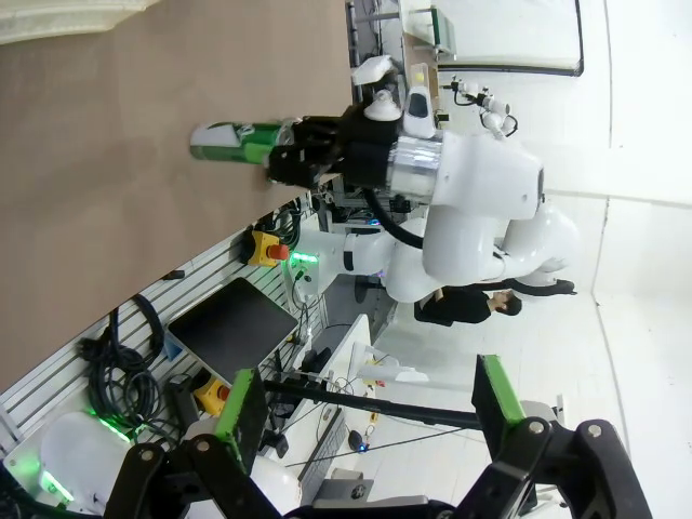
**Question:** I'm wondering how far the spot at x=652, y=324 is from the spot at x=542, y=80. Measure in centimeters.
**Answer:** 305.5 centimeters

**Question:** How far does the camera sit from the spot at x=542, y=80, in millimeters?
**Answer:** 3646 millimeters

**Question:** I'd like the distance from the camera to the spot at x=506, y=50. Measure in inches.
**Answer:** 144.4 inches

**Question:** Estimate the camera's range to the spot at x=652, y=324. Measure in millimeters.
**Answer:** 3495 millimeters

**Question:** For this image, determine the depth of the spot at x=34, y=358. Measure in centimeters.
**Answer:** 32.8 centimeters

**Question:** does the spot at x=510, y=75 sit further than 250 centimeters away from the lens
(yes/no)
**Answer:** yes

